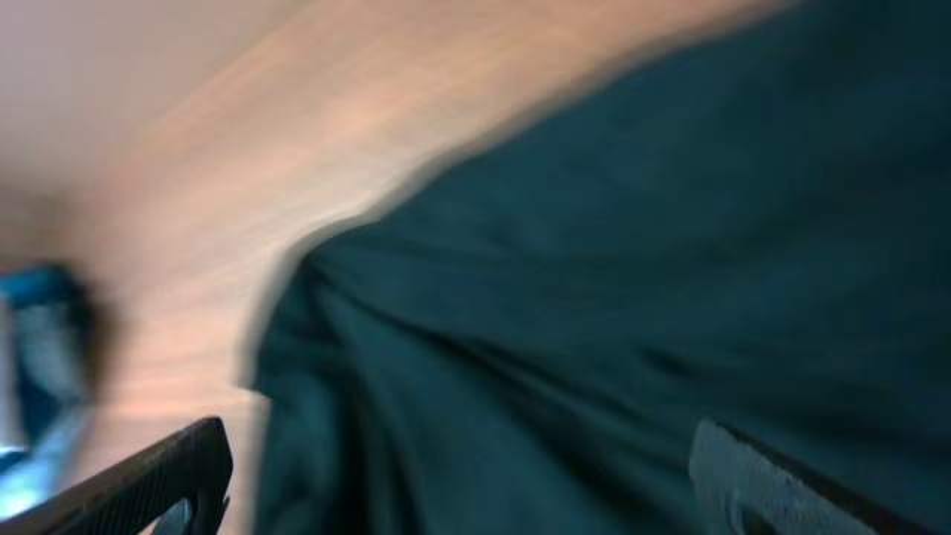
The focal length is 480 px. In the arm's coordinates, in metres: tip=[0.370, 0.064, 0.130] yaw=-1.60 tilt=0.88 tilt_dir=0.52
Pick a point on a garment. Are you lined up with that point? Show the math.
Garment: pixel (669, 266)
Spot straight below the gripper: (646, 425)
Gap right in the picture ≈ 0.017 m
Gap up in the picture ≈ 0.070 m
Picture right, in the arm's axes = (cos(yaw), sin(yaw)) = (cos(-1.60), sin(-1.60)) = (-0.029, -1.000)
Picture up, in the arm's axes = (-sin(yaw), cos(yaw)) = (1.000, -0.029)
Move = gap right × picture right + gap up × picture up = 0.017 × (-0.029, -1.000) + 0.070 × (1.000, -0.029) = (0.070, -0.019) m
Goal = tip + move = (0.370, 0.064) + (0.070, -0.019) = (0.440, 0.045) m
Distance to move = √(0.070² + (-0.019)²) = 0.073 m
Lined up (within 0.02 m)? 0.073 ≥ 0.02, so no
